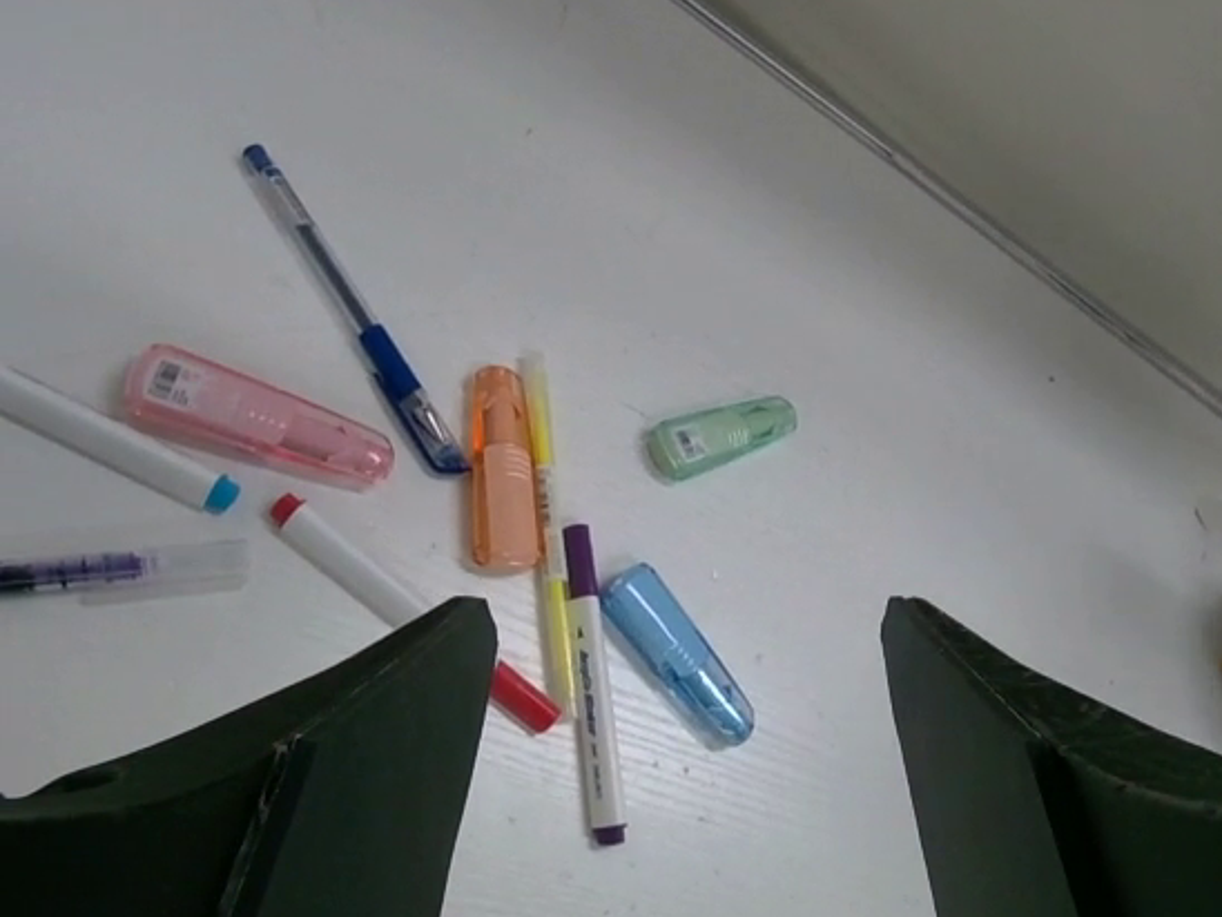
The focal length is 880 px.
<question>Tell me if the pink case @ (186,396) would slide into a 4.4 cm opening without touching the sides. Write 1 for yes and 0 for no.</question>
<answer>1</answer>
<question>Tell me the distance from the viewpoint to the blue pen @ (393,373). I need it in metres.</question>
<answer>0.328 m.</answer>
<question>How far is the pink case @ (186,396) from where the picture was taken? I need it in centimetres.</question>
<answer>28.1 cm.</answer>
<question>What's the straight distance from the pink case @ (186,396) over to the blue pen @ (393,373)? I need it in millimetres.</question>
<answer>71 mm.</answer>
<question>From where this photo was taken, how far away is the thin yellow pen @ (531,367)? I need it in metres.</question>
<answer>0.369 m.</answer>
